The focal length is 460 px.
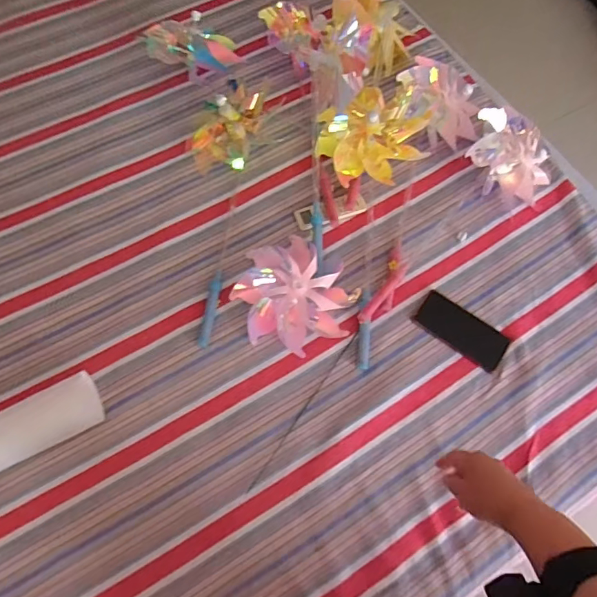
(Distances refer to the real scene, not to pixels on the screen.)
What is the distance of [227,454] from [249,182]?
50.2 centimetres

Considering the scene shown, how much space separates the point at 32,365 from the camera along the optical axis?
756 mm

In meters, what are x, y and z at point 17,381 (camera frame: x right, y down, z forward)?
(-0.460, 0.136, 0.745)

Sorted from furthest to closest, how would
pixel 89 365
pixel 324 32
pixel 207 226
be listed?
pixel 324 32 → pixel 207 226 → pixel 89 365

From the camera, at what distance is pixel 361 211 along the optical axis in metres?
0.87

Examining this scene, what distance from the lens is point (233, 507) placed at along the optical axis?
26.93 inches

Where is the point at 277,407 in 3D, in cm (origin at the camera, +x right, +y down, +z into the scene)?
(-3.4, 17.7, 73.9)

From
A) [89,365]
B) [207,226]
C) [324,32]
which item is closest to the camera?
[89,365]

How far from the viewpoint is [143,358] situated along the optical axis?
765mm

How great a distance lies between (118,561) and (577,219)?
3.239 feet

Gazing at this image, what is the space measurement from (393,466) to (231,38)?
900 mm

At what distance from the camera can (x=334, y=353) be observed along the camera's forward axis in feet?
2.56

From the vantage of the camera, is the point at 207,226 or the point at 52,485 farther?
the point at 207,226

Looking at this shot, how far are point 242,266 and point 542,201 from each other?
0.61m

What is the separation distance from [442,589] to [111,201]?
868mm

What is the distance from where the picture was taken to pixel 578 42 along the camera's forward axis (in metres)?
1.65

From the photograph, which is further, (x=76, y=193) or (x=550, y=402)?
(x=76, y=193)

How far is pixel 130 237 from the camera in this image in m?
0.86

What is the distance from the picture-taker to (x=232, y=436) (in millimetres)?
722

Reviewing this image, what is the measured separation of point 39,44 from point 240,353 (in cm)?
85.2

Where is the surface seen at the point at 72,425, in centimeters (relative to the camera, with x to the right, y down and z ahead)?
(-35.1, 19.8, 70.8)

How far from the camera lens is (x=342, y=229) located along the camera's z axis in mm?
849

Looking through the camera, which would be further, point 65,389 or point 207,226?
point 207,226
